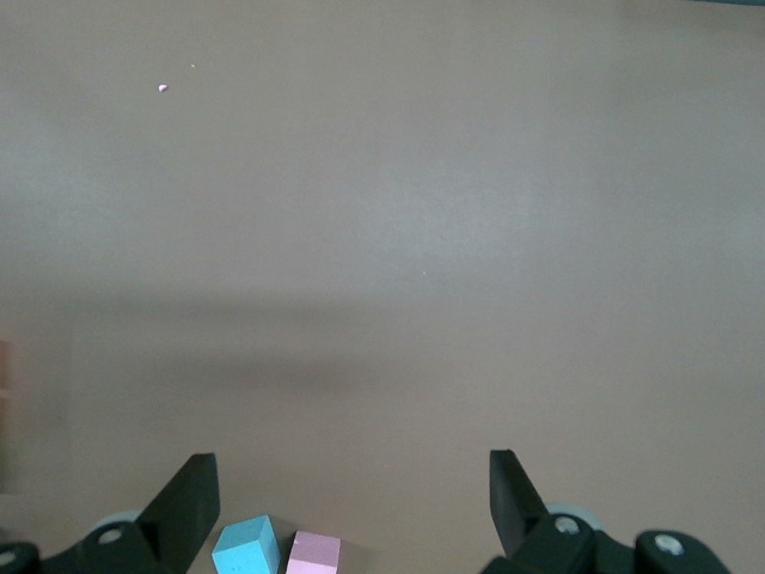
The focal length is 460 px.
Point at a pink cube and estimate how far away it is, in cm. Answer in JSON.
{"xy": [313, 554], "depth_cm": 57.5}
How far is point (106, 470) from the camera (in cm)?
59.4
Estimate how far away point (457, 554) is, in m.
0.615
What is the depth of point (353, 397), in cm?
59.5
